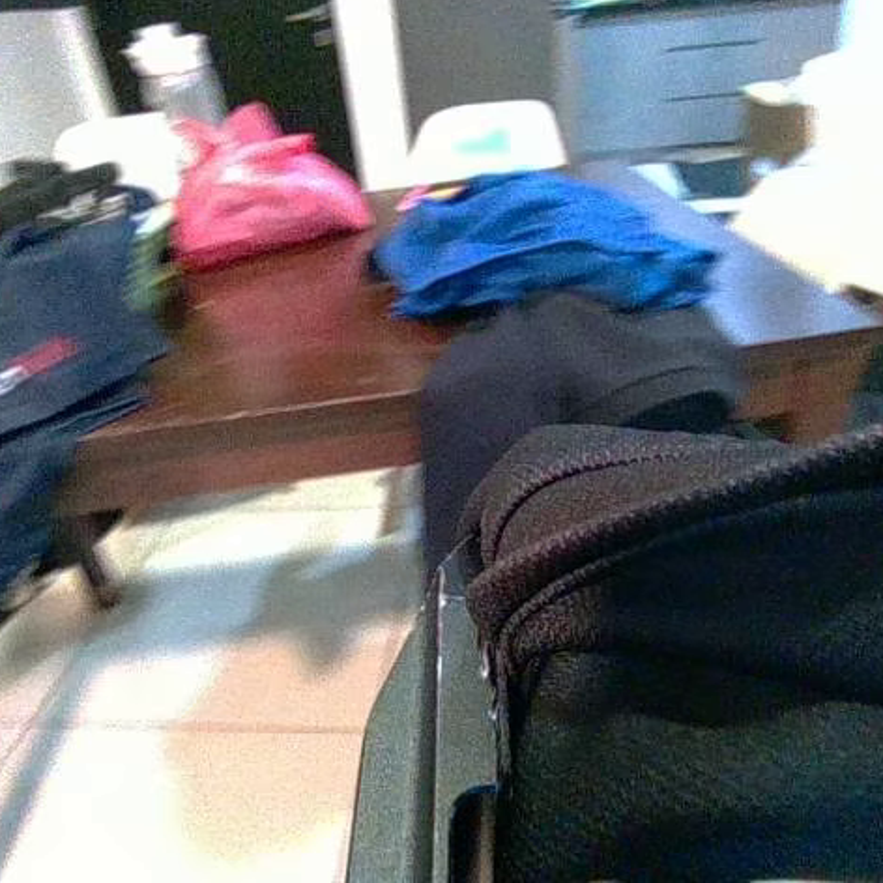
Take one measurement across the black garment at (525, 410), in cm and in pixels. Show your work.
Physical span ~ 22.4 cm
Edges: (423, 460), (709, 321)
Span in pixels = sqrt((709 - 423)**2 + (460 - 321)**2) = 318 px
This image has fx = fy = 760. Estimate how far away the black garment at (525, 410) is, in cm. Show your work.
Distance from the camera = focal length * physical span / span in pixels = 760 * 22.4 / 318 = 53.5 cm
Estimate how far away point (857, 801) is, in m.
0.06
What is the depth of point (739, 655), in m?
0.07
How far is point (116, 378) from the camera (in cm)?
56.4
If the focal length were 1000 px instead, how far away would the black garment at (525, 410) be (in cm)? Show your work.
Distance from the camera = focal length * physical span / span in pixels = 1000 * 22.4 / 318 = 70.4 cm
